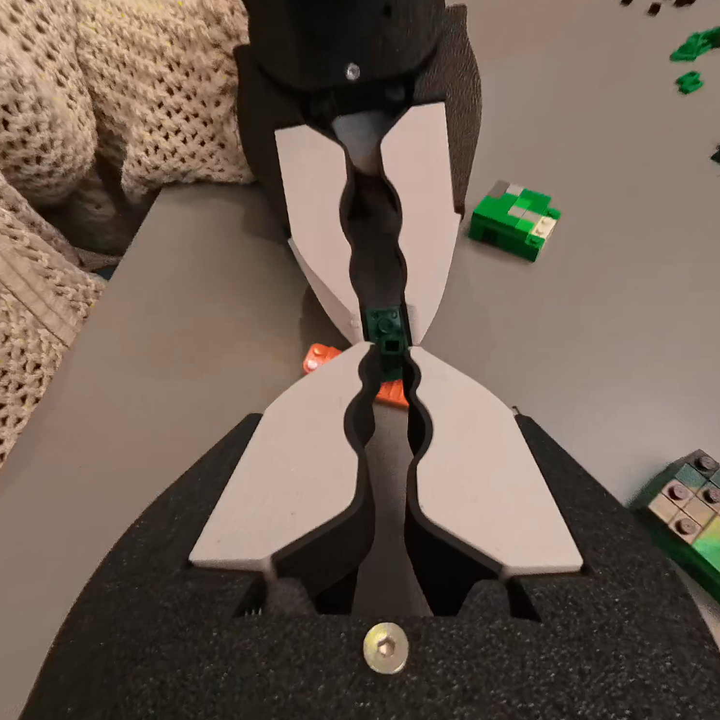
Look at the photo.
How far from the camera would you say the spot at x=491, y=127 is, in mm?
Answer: Approximately 275 mm.
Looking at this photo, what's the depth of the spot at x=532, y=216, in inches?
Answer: Looks like 8.0 in.
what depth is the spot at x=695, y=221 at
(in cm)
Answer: Roughly 20.9 cm.
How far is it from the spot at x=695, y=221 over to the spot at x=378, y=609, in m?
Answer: Estimated: 0.258 m.
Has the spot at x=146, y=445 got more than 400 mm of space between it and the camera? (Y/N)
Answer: N
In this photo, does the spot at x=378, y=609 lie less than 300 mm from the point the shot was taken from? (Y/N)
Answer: Y
